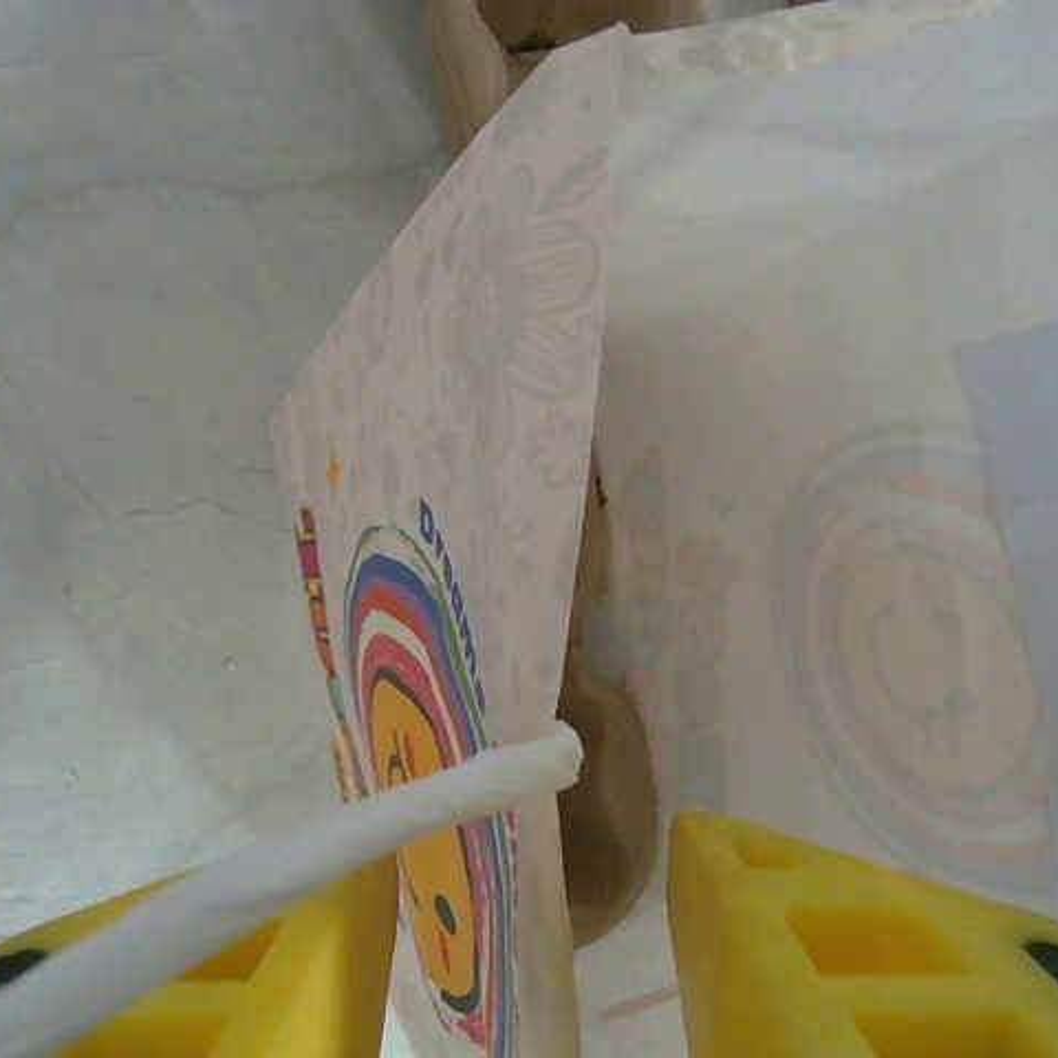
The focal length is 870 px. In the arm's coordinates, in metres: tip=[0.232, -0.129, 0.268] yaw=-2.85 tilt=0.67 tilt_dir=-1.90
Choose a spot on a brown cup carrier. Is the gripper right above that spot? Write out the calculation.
Brown cup carrier: pixel (486, 42)
Going straight down, the gripper lands at: (246, 679)
Gap right in the picture: about 0.072 m
Gap up in the picture: about 0.228 m
Picture right, in the arm's axes = (cos(yaw), sin(yaw)) = (cos(-2.85), sin(-2.85)) = (-0.958, -0.287)
Picture up, in the arm's axes = (-sin(yaw), cos(yaw)) = (0.287, -0.958)
Move = gap right * picture right + gap up * picture up = 0.072 * (-0.958, -0.287) + 0.228 * (0.287, -0.958) = (-0.004, -0.239) m
Target = tip + move = (0.232, -0.129) + (-0.004, -0.239) = (0.228, -0.368) m
Length of the move = sqrt((-0.004)^2 + (-0.239)^2) = 0.239 m
Lined up (within 0.02 m)? 0.239 >= 0.02, so no
